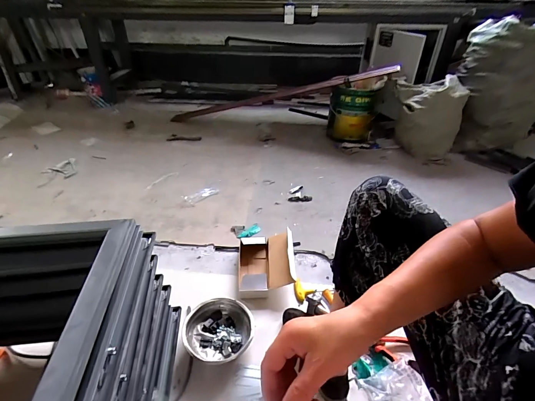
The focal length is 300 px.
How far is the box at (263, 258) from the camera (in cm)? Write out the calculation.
Edges: (288, 227), (242, 298)
True size ≈ 28.2 cm
Size in the image = √((288 − 242)² + (298 − 227)²) = 85 px
Distance = focal length × true size / size in the image = 300 × 28.2 / 85 = 99.5 cm
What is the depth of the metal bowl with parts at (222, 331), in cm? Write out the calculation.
Edges: (181, 331), (254, 331)
True size ≈ 20.0 cm
Size in the image = 254 − 181 = 73 px
Distance = focal length × true size / size in the image = 300 × 20.0 / 73 = 82.2 cm
